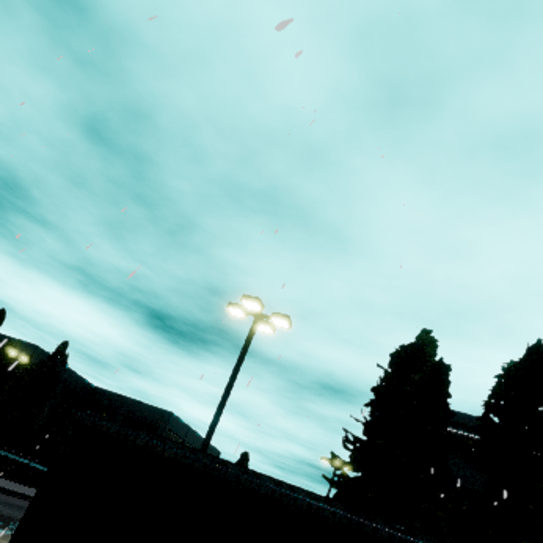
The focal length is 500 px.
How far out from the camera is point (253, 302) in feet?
56.7

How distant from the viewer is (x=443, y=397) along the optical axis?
23.5 metres

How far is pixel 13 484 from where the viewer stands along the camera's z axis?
37.2m

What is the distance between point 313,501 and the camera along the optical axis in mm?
5564

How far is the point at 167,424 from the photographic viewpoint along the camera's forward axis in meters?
77.8
